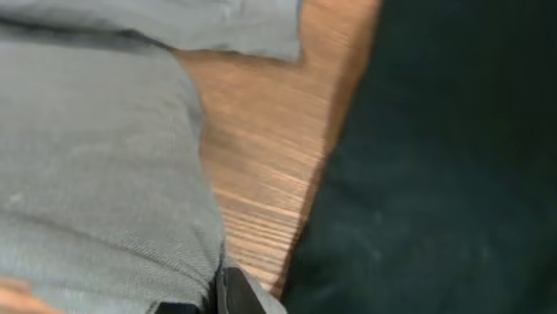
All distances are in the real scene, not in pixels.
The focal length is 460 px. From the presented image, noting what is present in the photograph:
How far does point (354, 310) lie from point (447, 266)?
0.088 m

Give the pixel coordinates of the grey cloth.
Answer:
(14,122)

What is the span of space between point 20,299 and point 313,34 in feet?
0.976

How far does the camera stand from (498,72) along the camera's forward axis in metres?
0.418

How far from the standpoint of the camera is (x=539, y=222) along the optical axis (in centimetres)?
43.3

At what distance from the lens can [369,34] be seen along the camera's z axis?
0.399m

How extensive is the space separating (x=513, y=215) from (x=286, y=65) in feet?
0.758

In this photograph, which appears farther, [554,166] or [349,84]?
[554,166]

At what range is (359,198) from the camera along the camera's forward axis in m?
0.376

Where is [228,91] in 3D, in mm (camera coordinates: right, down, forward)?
(-39, -51, 354)

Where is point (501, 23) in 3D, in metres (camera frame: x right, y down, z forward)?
(0.191, -0.117, 0.422)

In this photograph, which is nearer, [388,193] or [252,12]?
[252,12]

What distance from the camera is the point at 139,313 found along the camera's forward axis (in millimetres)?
291

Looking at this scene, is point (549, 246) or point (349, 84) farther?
point (549, 246)

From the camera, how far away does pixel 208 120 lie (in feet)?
1.141

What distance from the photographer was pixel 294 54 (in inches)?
14.52

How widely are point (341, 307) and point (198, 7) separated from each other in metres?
0.252

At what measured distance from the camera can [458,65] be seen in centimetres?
40.6
